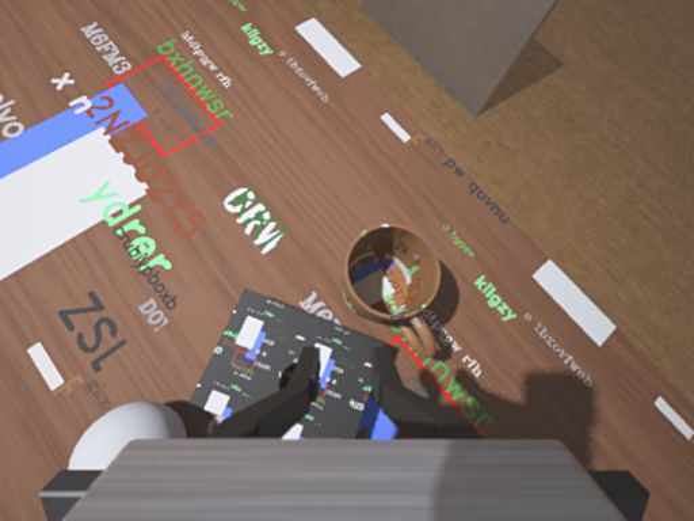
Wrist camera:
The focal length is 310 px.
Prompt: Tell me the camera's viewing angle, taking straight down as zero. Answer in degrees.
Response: 17 deg

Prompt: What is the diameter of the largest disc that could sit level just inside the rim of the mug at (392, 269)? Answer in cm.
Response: 6.8 cm

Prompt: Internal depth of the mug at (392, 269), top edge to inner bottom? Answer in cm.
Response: 6.6 cm

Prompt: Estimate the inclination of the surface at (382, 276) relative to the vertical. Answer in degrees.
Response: 90 deg

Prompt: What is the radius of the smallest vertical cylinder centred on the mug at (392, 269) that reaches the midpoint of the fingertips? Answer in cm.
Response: 7.5 cm

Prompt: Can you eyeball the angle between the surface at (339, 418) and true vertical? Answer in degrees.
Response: 90 deg

